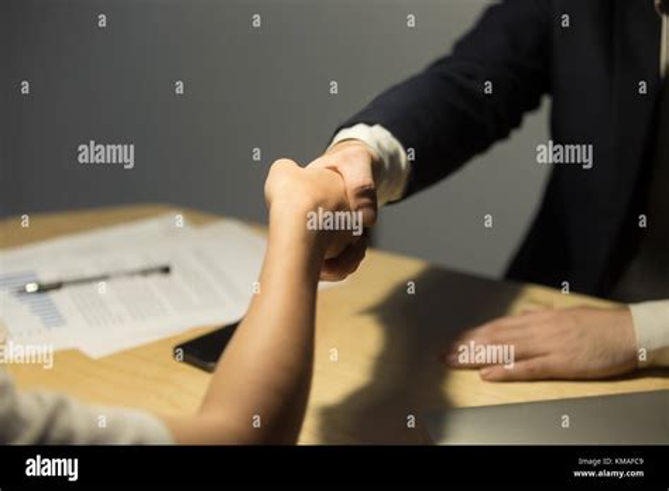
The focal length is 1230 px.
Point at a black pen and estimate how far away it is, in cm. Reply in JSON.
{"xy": [89, 280], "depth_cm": 110.2}
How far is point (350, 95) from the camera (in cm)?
99.9
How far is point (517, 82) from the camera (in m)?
1.200
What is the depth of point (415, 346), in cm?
99.1
